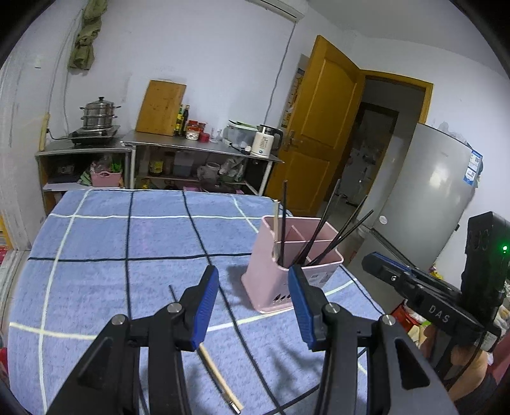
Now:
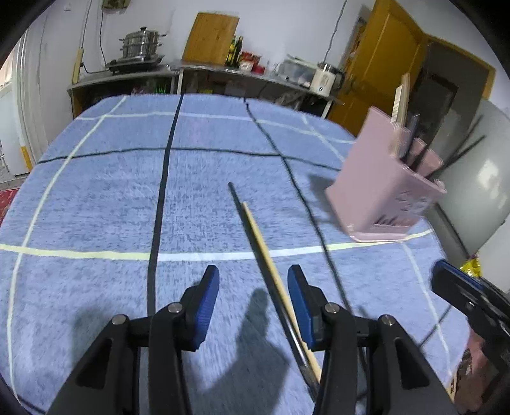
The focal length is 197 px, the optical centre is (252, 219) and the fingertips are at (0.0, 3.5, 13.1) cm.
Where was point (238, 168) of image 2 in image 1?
[175, 272]
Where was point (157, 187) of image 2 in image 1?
[124, 292]
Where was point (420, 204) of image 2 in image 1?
[313, 279]
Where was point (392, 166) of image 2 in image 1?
[275, 267]
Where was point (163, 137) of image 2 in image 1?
[121, 246]
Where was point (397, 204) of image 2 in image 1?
[286, 287]
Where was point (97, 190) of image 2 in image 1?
[86, 294]
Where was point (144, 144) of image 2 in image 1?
[109, 255]
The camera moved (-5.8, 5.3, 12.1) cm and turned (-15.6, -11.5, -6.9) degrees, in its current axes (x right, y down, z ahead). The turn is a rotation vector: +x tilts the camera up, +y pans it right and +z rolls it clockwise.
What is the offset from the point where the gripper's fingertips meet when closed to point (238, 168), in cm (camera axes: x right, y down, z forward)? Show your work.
In image 1: (175, 272)
Lens distortion: too large to triangulate
Estimated depth: about 24.5 cm
Right of the camera: about -1.7 cm
Down from the camera: about -6.5 cm
From the fingertips = (right, down, depth) - fingertips = (-1.7, -6.5, 24.5) - (0.0, 3.5, 13.1) = (-1.7, -10.0, 11.4) cm
Would the fingertips close on that exact spot? no
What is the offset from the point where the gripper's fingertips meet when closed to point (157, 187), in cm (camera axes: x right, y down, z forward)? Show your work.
In image 1: (124, 292)
Lens distortion: too large to triangulate
Estimated depth: about 18.9 cm
Right of the camera: about -10.0 cm
Down from the camera: about -3.3 cm
From the fingertips = (right, down, depth) - fingertips = (-10.0, -3.3, 18.9) - (0.0, 3.5, 13.1) = (-10.0, -6.8, 5.8) cm
Would the fingertips close on that exact spot? no
